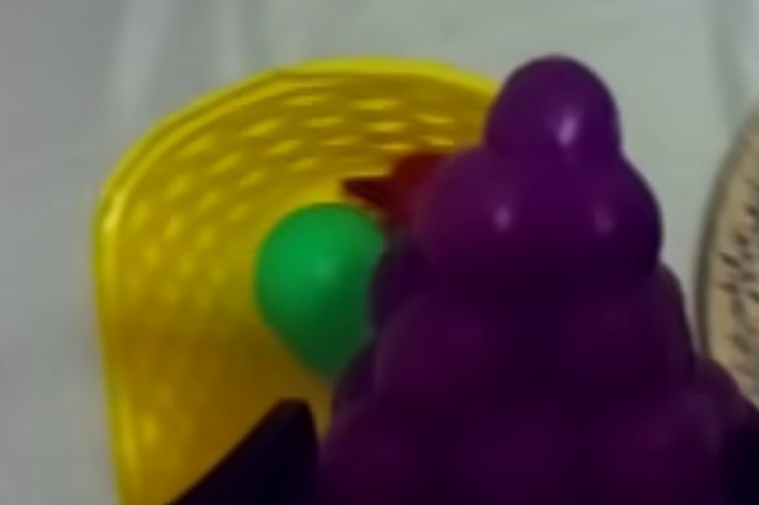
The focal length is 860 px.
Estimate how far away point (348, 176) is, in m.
0.395
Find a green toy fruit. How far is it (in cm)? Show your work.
Location: (315, 277)
Edges: (298, 358), (329, 203)
Size in pixels = √((329 - 298)² + (358 - 203)²) = 158 px
True size ≈ 7.3 cm
Depth = focal length × true size / size in pixels = 860 × 7.3 / 158 = 39.7 cm
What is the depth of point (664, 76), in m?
0.429
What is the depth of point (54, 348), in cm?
44.3
